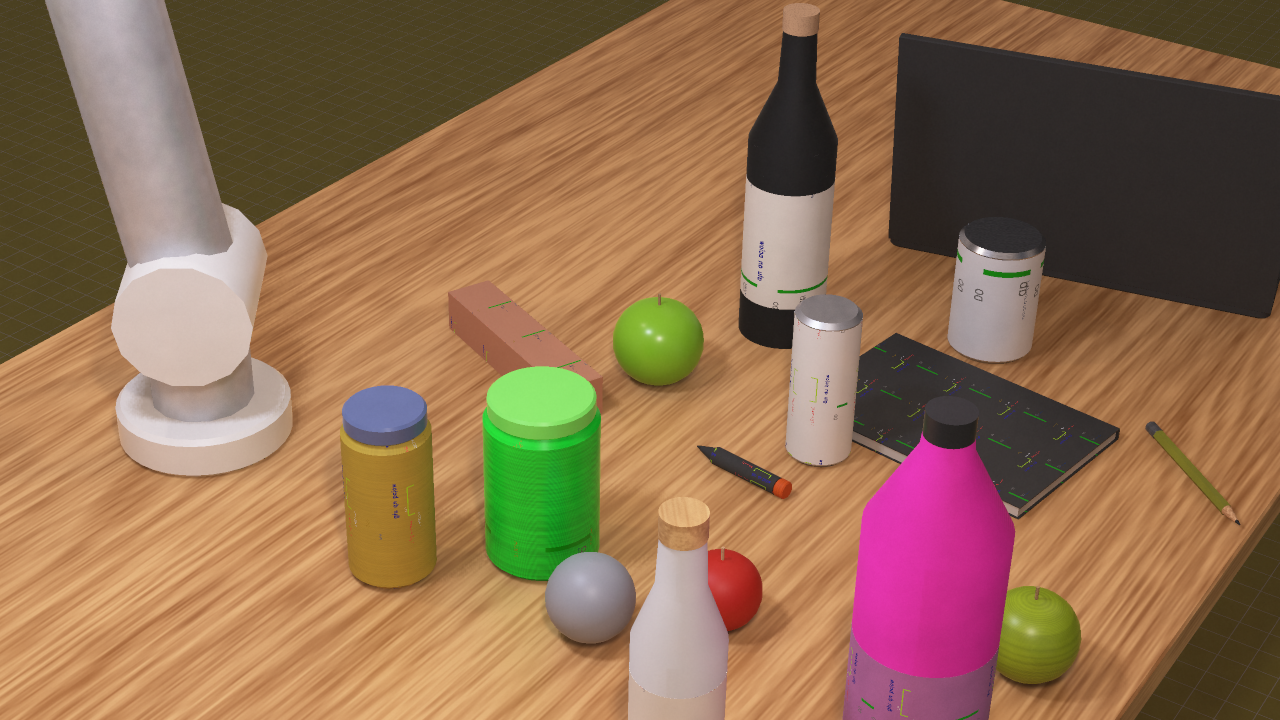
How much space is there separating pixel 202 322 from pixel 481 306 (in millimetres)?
296

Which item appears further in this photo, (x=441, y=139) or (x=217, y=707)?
(x=441, y=139)

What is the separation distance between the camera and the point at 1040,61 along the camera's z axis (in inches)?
69.62

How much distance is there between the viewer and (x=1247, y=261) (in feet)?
5.946

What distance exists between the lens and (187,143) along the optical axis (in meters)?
1.498

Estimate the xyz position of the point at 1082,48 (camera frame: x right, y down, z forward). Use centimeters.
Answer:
(51.7, -36.4, 237.5)

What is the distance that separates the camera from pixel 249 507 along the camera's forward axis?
1.566 m

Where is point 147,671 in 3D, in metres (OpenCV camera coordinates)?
(-0.340, 0.215, 1.401)

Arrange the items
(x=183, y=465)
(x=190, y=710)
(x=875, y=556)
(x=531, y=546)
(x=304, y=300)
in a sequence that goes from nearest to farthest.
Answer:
(x=875, y=556), (x=190, y=710), (x=531, y=546), (x=183, y=465), (x=304, y=300)

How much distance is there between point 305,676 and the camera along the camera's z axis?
139.9 centimetres

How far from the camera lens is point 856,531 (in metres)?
1.556

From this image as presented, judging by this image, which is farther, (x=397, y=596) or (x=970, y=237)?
(x=970, y=237)

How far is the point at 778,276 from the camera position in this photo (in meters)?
1.746

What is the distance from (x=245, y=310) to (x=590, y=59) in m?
0.876

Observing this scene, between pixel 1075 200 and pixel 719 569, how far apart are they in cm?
61.2

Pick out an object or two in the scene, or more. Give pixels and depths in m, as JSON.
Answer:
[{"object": "box", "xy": [511, 335], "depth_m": 1.719}, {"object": "laptop", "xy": [1092, 170], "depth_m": 1.815}]

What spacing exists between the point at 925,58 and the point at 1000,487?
430mm

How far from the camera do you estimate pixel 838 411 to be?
1.598 meters
